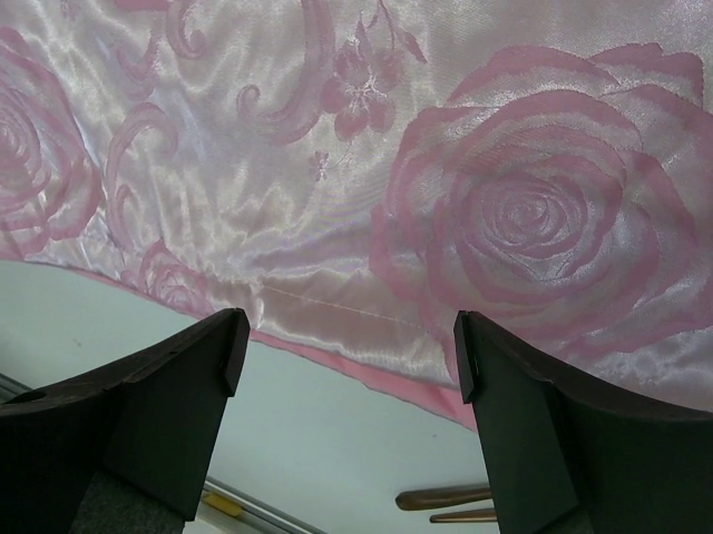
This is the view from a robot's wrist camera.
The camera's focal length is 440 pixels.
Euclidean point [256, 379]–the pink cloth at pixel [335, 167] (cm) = 17
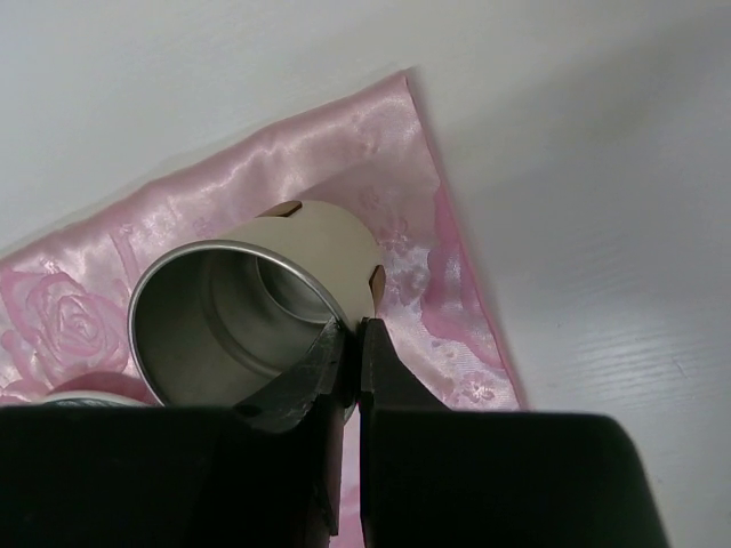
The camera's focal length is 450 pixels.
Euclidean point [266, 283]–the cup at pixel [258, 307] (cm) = 1
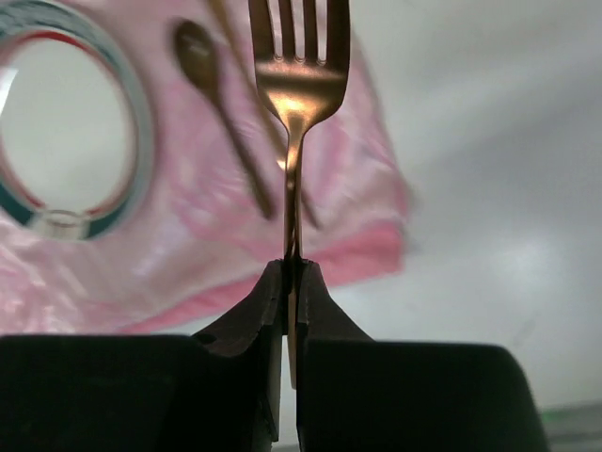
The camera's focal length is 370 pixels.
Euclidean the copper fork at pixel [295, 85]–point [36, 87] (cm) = 31
